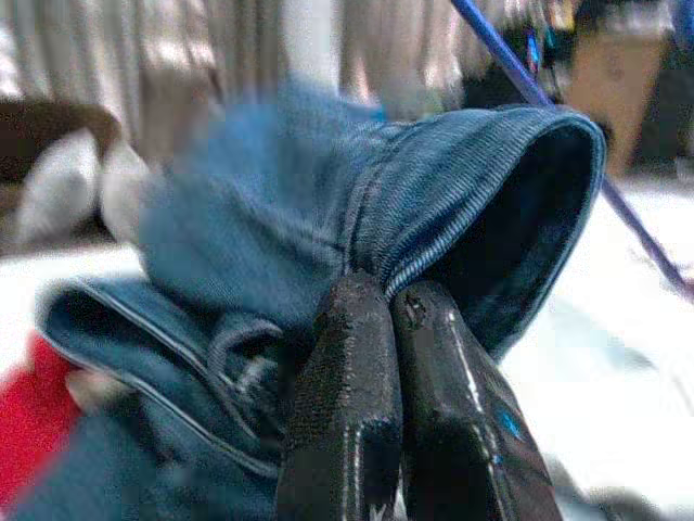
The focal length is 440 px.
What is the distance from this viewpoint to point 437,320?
73mm

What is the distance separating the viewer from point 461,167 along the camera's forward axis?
98 millimetres

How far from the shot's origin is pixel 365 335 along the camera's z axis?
69mm

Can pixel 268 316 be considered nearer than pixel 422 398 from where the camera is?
No

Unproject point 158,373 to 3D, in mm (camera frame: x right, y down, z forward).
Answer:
(-67, 39, 154)

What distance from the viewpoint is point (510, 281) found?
0.394 ft

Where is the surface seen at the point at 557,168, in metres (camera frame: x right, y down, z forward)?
(0.051, -0.023, 0.107)

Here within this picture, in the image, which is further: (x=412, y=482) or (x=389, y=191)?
(x=389, y=191)

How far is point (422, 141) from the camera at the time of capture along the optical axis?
0.112 m

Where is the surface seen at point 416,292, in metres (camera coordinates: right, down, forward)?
(0.013, 0.006, 0.084)

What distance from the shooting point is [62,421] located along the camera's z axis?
198 mm

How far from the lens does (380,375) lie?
0.063 metres

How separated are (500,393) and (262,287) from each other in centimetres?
7.7

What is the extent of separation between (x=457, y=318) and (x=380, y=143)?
6.7 cm

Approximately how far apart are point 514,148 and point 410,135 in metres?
0.034

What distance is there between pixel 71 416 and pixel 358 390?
0.198 meters

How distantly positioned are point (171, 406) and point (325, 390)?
111 millimetres

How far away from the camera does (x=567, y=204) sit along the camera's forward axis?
110 mm

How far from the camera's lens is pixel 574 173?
106mm
